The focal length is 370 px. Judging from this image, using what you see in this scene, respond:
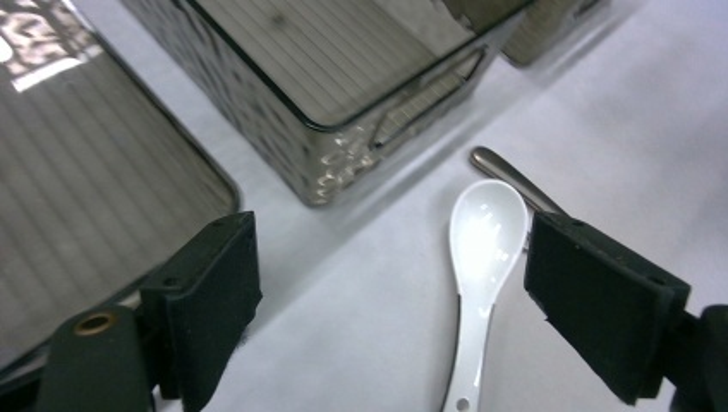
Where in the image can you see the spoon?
(483,258)

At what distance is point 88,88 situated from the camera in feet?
0.701

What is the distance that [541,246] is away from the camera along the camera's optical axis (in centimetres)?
9.0

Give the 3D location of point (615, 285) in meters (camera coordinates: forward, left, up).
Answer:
(0.070, -0.047, -0.015)

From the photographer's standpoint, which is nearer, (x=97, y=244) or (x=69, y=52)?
(x=97, y=244)

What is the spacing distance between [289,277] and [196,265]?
0.403ft

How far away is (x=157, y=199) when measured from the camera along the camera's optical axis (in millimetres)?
193

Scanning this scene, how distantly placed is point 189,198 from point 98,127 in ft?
0.223

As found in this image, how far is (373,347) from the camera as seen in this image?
0.604 feet

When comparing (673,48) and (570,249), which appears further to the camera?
(673,48)

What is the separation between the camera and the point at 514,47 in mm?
274

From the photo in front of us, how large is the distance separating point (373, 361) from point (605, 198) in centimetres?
18.6

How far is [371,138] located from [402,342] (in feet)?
0.337

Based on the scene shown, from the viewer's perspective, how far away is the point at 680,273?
229 millimetres

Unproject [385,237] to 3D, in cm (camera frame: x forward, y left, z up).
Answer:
(20.9, -1.2, -1.8)

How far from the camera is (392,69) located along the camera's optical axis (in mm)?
258

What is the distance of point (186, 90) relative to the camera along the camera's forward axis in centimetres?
22.6

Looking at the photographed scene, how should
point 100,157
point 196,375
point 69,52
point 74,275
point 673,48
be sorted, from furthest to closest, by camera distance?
point 673,48 > point 69,52 > point 100,157 > point 74,275 > point 196,375
